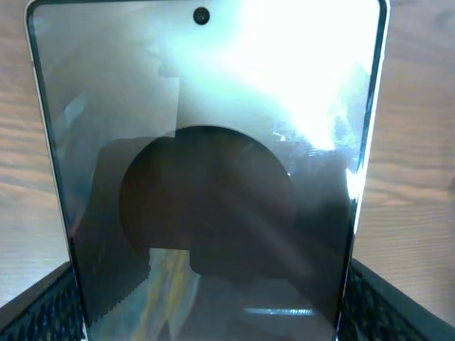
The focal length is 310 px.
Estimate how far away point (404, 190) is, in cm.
38.6
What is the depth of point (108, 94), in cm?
7.1
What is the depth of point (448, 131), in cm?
42.9
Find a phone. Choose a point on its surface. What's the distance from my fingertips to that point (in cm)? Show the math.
Where the fingertips would meet: at (204, 280), depth ≈ 9.5 cm
Phone: at (208, 95), depth ≈ 7.1 cm
Ahead = object depth − fingertip depth = 7.1 − 9.5 = -2.4 cm
Right of the fingertips ≈ 0.1 cm
Down from the fingertips ≈ -5.1 cm
Total distance = √(ahead² + right² + down²) = √((-2.4)² + 0.1² + (-5.1)²) = 5.6 cm
